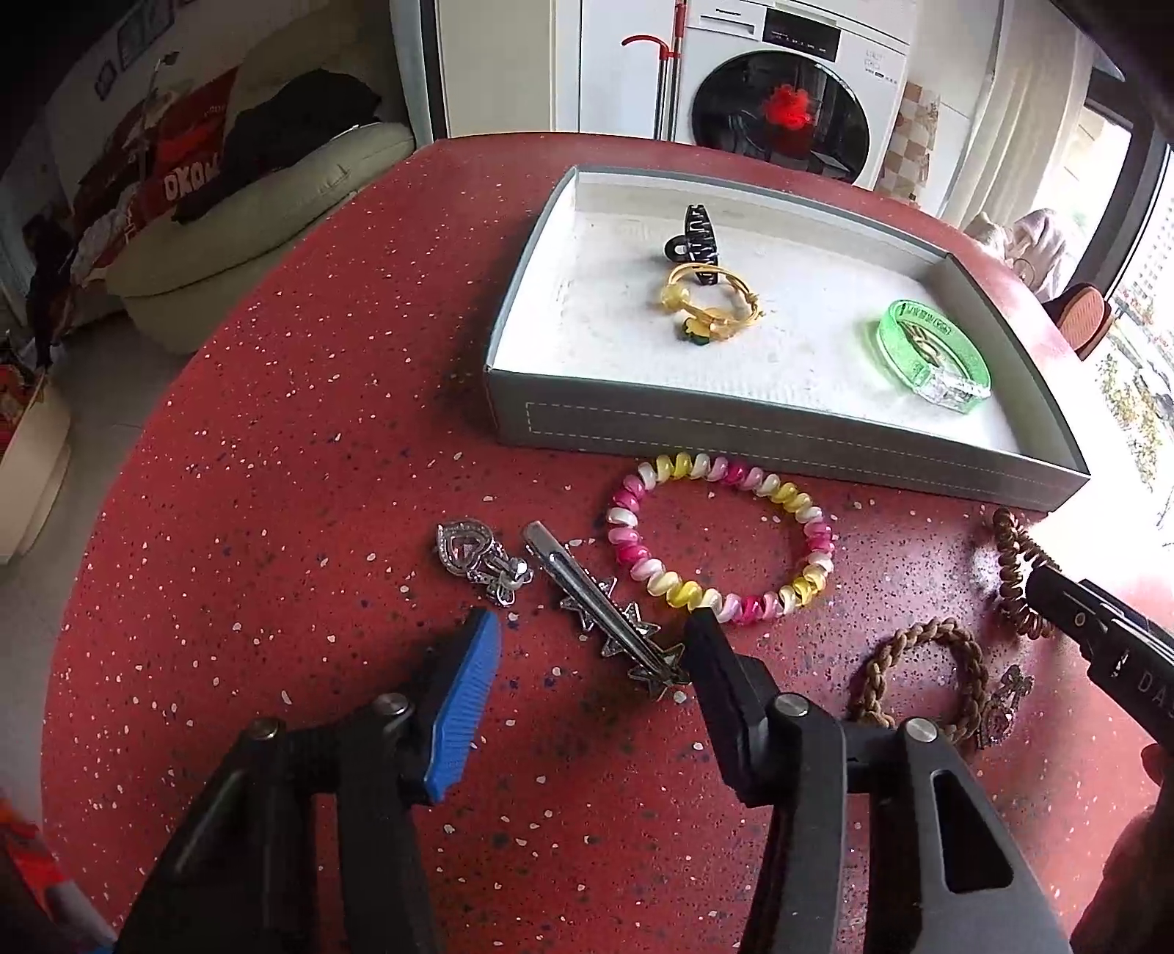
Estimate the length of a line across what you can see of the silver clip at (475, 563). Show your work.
True size ≈ 1.4 cm
Opposite edges: (465, 577), (494, 540)
Apparent size = √((494 - 465)² + (577 - 540)²) = 47 px
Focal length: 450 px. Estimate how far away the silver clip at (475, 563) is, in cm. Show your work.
Distance = focal length · true size / apparent size = 450 · 1.4 / 47 = 13.4 cm
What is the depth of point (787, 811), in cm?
5.1
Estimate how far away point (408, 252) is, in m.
0.24
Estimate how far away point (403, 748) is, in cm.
6.7
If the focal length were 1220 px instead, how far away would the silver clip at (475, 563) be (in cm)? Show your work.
Distance = focal length · true size / apparent size = 1220 · 1.4 / 47 = 36.3 cm
